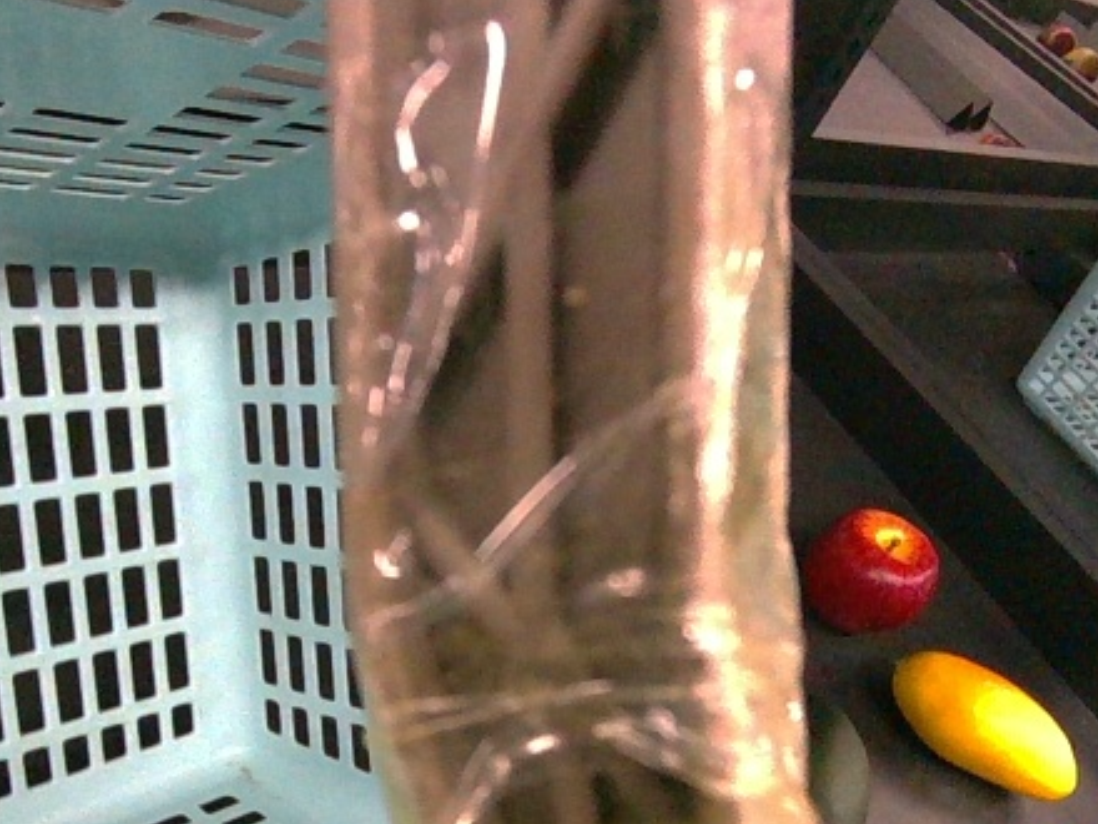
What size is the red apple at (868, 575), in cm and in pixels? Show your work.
Real span ≈ 8.7 cm
Edge pixels: (825, 619), (917, 528)
Span in pixels = √((917 − 825)² + (619 − 528)²) = 129 px
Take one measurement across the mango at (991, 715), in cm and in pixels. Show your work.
Real span ≈ 6.1 cm
Edge pixels: (965, 768), (1009, 680)
Span in pixels = √((1009 − 965)² + (768 − 680)²) = 98 px
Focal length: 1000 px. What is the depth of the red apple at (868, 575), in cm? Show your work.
Distance = focal length × real span / span in pixels = 1000 × 8.7 / 129 = 67.4 cm
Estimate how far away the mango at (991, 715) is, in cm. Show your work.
Distance = focal length × real span / span in pixels = 1000 × 6.1 / 98 = 62.2 cm
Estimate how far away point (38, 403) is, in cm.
30.6
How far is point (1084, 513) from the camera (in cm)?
85.7
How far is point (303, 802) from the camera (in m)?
0.34
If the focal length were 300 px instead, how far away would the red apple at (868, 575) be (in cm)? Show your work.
Distance = focal length × real span / span in pixels = 300 × 8.7 / 129 = 20.2 cm
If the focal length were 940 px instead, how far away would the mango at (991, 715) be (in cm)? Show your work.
Distance = focal length × real span / span in pixels = 940 × 6.1 / 98 = 58.5 cm
